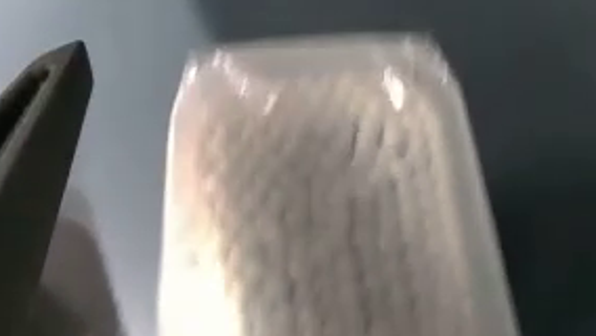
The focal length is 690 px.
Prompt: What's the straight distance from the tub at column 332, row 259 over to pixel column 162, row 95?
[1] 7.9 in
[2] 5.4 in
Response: [2]

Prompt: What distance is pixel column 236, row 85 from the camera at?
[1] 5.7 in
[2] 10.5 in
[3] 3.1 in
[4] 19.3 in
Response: [1]

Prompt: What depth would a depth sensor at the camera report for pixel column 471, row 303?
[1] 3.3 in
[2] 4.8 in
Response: [2]

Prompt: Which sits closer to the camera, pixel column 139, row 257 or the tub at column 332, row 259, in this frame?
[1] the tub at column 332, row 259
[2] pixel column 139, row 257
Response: [1]

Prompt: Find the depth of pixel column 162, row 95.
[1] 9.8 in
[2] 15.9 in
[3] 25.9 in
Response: [1]

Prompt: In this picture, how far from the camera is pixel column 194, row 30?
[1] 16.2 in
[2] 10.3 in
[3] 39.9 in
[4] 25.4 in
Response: [2]

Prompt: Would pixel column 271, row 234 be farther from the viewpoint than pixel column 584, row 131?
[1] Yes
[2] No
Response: [2]

